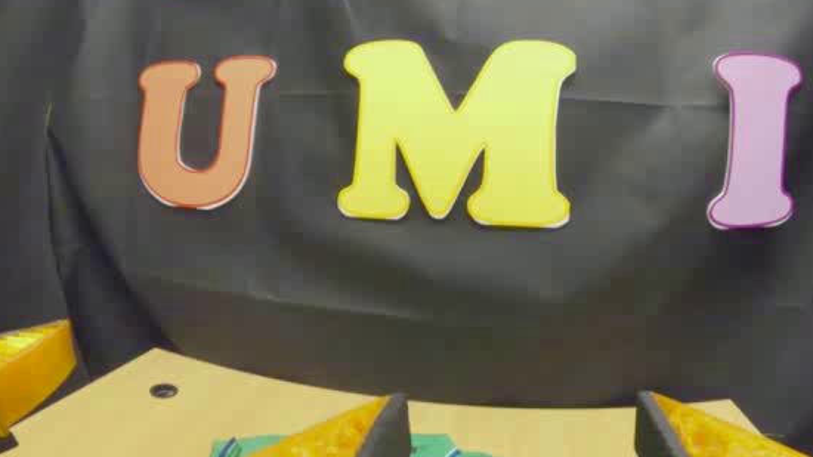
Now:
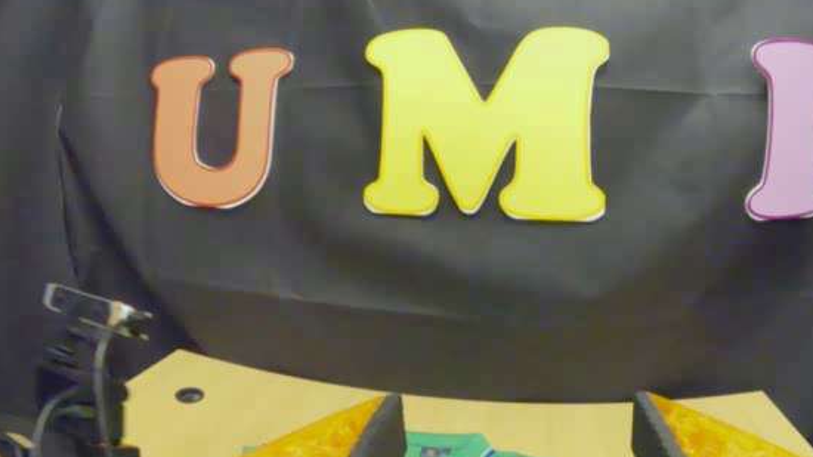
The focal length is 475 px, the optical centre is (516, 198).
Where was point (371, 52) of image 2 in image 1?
[350, 61]
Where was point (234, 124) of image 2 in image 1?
[217, 128]
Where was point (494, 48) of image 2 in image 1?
[466, 59]
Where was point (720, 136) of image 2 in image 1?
[684, 147]
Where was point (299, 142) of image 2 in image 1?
[277, 147]
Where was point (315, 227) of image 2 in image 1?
[291, 228]
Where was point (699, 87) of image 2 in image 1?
[664, 99]
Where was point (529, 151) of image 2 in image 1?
[497, 159]
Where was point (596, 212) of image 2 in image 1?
[561, 219]
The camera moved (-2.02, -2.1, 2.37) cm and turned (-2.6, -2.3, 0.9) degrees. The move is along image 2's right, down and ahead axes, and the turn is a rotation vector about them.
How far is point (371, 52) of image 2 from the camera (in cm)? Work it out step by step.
In image 1: (350, 61)
Lens distortion: too large to triangulate
Depth by eye: about 68.0 cm
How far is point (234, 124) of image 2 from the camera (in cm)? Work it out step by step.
In image 1: (217, 128)
Lens distortion: too large to triangulate
Depth by eye: about 68.9 cm
